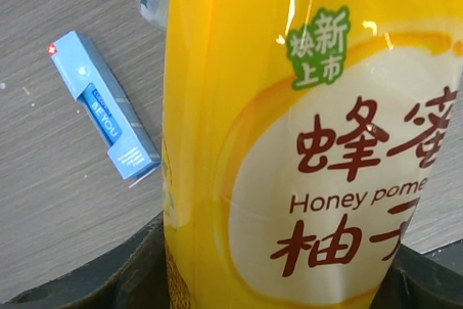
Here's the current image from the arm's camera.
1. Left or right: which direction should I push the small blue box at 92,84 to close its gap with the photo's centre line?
right
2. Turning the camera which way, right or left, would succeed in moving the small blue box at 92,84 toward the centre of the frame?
left
